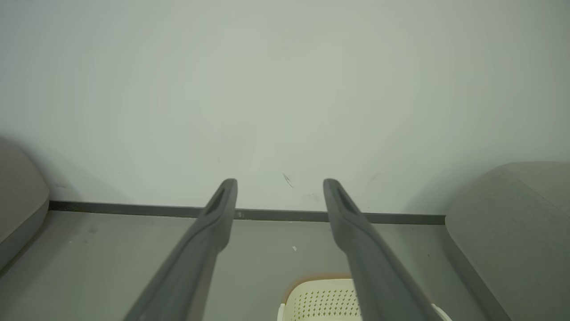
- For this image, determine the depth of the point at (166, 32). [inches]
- 18.2 inches.
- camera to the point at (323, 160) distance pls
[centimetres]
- 65.6 centimetres.
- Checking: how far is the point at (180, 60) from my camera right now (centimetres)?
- 49.7 centimetres.
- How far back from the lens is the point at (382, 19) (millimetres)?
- 432 millimetres.
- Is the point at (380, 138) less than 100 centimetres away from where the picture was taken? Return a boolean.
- True
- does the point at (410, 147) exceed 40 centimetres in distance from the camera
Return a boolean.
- True
